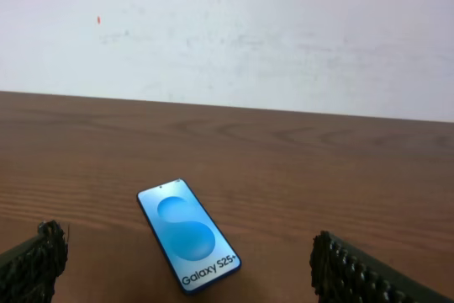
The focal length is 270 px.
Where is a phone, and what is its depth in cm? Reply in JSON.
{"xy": [202, 257], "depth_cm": 31.3}
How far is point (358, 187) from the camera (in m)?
0.431
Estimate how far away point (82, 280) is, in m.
0.293
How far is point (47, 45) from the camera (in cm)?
55.9
